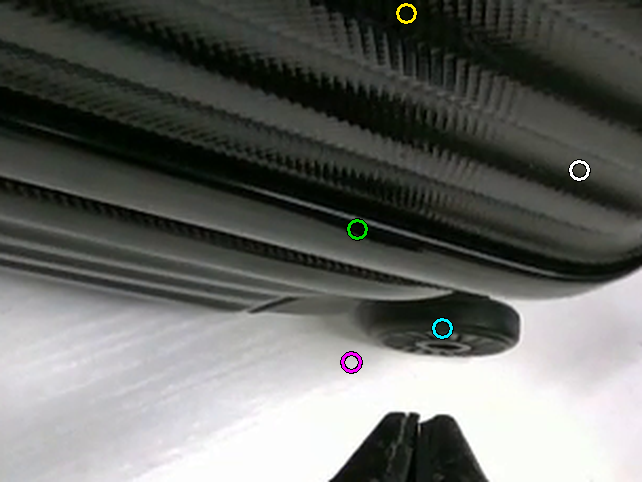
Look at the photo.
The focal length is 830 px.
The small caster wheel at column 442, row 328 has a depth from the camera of 27.8 cm.
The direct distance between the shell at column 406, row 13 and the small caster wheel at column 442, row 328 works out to 20.2 cm.
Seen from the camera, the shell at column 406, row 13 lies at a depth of 8.5 cm.
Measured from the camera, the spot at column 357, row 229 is 13.7 cm away.
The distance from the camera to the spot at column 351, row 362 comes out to 30.1 cm.
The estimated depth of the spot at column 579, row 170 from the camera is 11.6 cm.
